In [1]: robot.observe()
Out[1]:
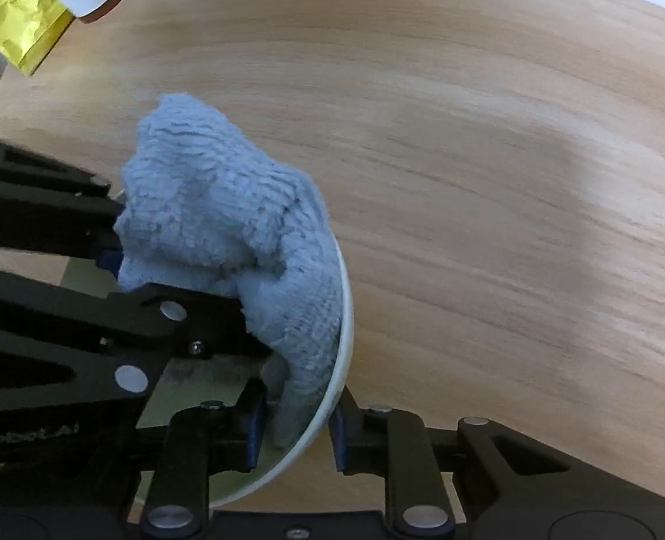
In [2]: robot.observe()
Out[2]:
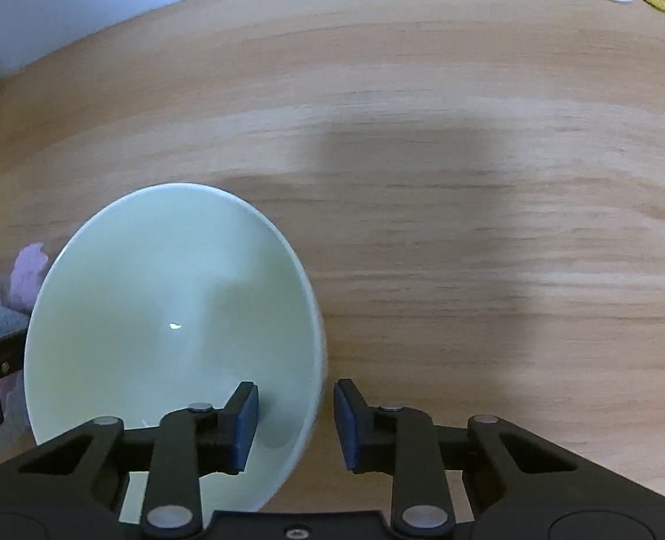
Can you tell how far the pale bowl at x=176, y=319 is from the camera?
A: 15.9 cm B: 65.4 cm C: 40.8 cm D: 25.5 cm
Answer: A
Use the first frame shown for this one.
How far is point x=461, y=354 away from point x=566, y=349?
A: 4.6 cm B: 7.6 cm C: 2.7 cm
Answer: A
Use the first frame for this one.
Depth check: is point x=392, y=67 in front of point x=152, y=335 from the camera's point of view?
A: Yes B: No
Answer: B
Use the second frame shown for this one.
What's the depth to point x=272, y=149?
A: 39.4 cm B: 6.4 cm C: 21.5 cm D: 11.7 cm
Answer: C
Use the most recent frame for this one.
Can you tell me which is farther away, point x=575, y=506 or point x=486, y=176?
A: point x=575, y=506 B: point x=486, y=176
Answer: B
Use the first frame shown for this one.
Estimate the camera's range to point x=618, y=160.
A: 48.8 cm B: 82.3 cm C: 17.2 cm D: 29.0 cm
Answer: C
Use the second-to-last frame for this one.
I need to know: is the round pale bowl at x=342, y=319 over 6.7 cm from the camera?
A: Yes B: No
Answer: A
